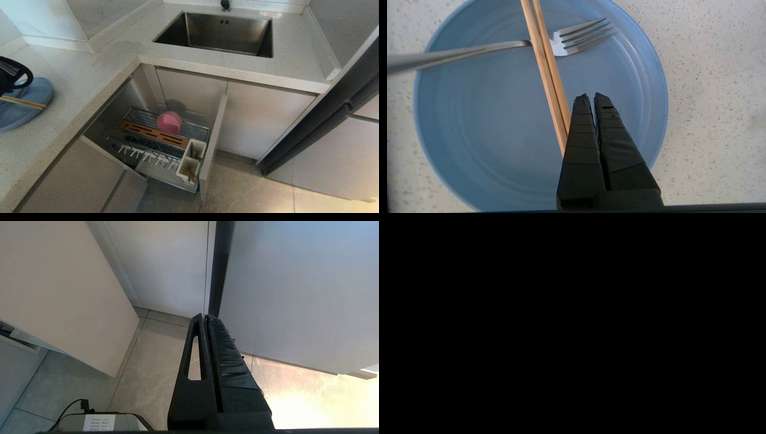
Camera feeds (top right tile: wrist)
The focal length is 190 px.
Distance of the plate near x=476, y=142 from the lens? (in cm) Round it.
17 cm
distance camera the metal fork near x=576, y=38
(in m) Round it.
0.19 m
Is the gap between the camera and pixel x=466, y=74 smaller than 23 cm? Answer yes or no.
yes
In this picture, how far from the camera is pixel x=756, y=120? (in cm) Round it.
23 cm
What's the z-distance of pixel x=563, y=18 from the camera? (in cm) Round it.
19 cm
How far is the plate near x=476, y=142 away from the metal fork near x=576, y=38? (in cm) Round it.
13 cm
